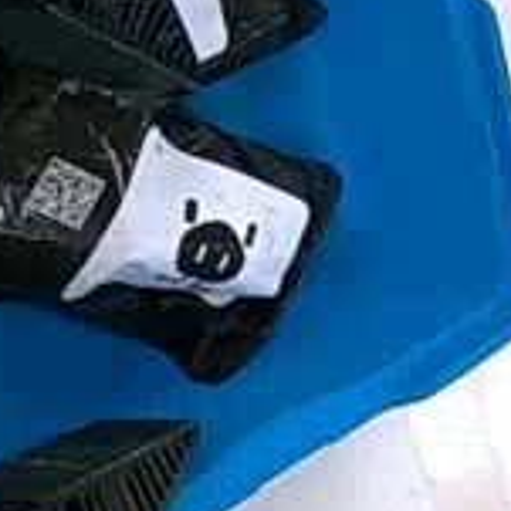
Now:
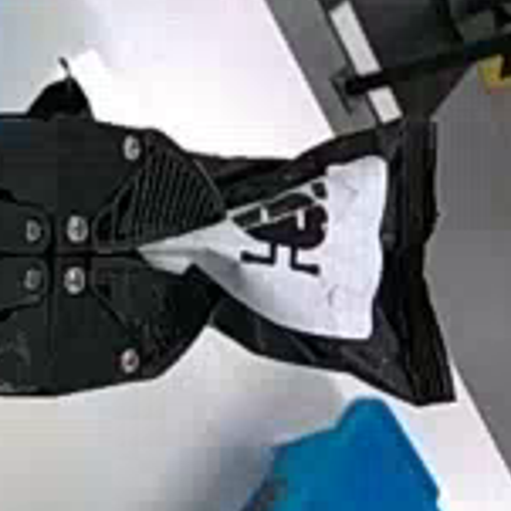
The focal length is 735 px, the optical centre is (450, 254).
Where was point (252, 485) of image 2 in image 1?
out of view
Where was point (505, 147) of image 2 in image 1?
out of view
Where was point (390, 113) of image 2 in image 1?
out of view
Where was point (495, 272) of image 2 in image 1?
out of view
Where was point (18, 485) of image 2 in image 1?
out of view
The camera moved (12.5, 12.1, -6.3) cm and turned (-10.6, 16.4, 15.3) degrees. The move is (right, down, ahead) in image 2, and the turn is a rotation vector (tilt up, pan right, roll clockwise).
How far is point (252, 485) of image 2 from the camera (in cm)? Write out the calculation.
Match in image 1: out of view, so can't triangulate
Depth ≈ 48.2 cm
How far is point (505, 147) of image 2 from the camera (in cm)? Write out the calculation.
Match in image 1: out of view, so can't triangulate
Depth ≈ 266.4 cm
